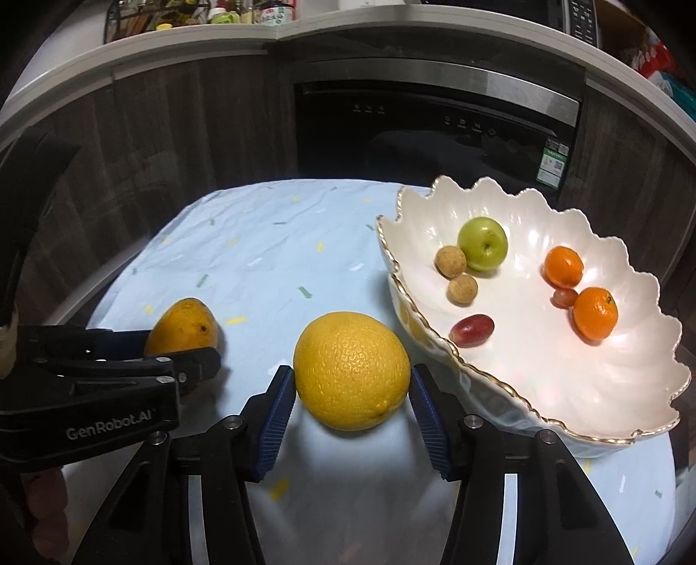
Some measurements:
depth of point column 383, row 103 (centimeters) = 41.6
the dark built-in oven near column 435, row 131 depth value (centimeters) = 40.6
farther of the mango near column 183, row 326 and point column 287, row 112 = point column 287, row 112
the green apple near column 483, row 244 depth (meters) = 0.201
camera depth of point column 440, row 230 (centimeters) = 22.7
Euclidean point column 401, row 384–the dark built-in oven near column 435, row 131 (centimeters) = 47.4
